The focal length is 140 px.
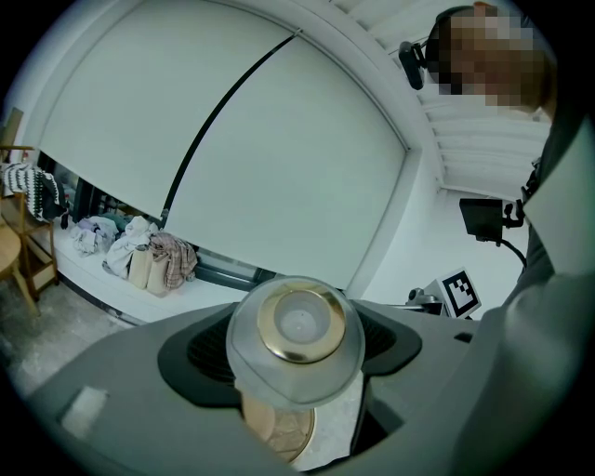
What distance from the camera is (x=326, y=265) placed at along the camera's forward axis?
127.4cm

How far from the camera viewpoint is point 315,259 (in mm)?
1204

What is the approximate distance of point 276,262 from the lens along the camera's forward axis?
1.066 m

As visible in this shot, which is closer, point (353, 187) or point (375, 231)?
point (353, 187)

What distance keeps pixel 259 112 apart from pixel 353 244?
135.7cm

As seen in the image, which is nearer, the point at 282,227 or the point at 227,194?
the point at 227,194

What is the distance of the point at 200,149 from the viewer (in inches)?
26.51

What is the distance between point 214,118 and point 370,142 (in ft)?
4.354

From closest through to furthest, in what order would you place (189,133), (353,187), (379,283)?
(189,133)
(353,187)
(379,283)

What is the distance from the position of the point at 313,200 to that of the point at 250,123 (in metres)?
0.697

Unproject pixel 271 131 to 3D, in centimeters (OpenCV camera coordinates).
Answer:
(-16.0, -68.5, 80.1)

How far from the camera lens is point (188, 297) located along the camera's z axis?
0.732m

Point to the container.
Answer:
(298, 337)

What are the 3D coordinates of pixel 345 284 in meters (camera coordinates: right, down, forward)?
(0.557, 0.560, 1.463)

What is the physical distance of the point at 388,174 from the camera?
1.312 meters

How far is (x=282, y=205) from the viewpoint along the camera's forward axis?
0.968 meters

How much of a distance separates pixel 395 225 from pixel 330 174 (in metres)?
0.909

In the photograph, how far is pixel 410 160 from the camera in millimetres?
1324
